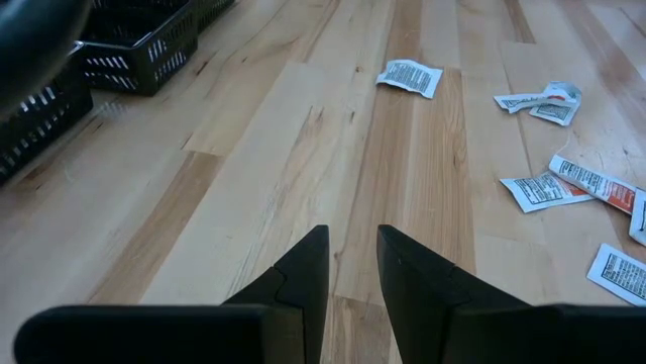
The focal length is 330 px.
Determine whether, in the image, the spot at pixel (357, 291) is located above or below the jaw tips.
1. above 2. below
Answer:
2. below
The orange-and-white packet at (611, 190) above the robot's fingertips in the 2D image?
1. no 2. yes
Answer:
2. yes
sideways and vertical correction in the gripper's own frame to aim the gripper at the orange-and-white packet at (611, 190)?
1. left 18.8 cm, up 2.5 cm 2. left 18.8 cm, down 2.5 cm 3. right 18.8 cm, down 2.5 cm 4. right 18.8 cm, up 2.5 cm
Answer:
3. right 18.8 cm, down 2.5 cm
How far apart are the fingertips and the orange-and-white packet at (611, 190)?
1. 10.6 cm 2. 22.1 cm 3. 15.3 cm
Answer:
2. 22.1 cm
